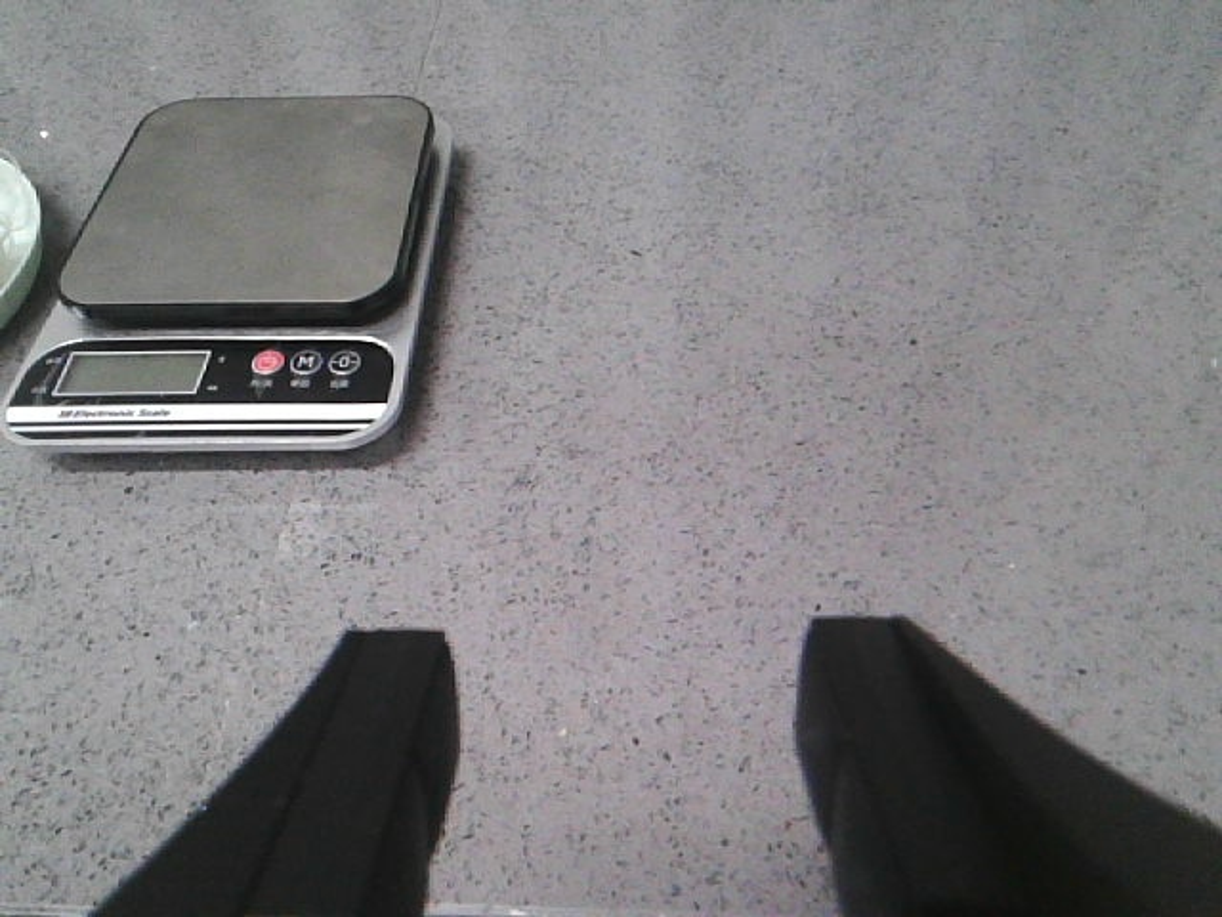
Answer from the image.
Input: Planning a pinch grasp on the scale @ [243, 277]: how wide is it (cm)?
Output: Close to 14.2 cm.
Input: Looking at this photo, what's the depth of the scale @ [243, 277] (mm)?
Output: Around 370 mm.
